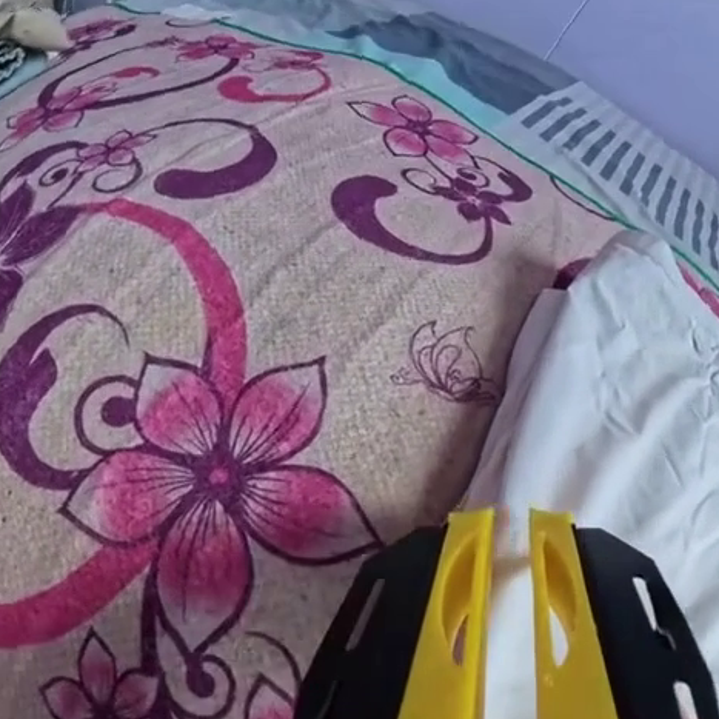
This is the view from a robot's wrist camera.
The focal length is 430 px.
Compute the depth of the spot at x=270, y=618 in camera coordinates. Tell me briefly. The distance from the camera to the spot at x=270, y=618 is 7.1 in.
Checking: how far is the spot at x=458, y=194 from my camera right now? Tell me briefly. Looking through the camera, the spot at x=458, y=194 is about 16.6 in away.
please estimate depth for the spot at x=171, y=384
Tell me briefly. The depth of the spot at x=171, y=384 is 10.1 in.
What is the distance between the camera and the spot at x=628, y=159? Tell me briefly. From the lens, the spot at x=628, y=159 is about 27.0 in away.
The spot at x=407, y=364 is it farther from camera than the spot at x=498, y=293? no
